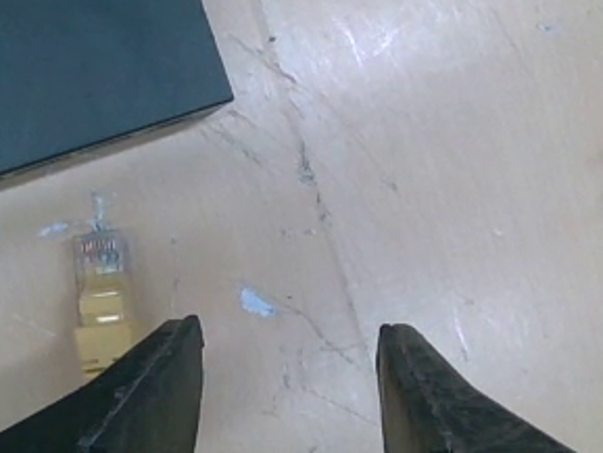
The spot at (1, 57) — depth?
(A) 64.2 centimeters (B) 126.5 centimeters (C) 32.6 centimeters (D) 16.5 centimeters
D
The spot at (501, 209) — depth?
(A) 8.0 centimeters (B) 22.3 centimeters (C) 15.9 centimeters (D) 11.3 centimeters
B
The spot at (297, 82) — depth?
(A) 11.1 centimeters (B) 6.0 centimeters (C) 20.7 centimeters (D) 38.3 centimeters
C
The spot at (249, 124) — depth?
(A) 20.3 centimeters (B) 9.8 centimeters
A
The spot at (1, 391) — depth?
(A) 4.6 centimeters (B) 9.3 centimeters (C) 18.8 centimeters (D) 2.3 centimeters
C
The spot at (505, 147) — depth?
(A) 22.3 centimeters (B) 32.3 centimeters
A
9 centimeters: is the spot at (547, 122) farther than that from the camera?
(A) No (B) Yes
B
Measure the spot at (505, 147) to the spot at (501, 209), straight line.
1.7 centimeters
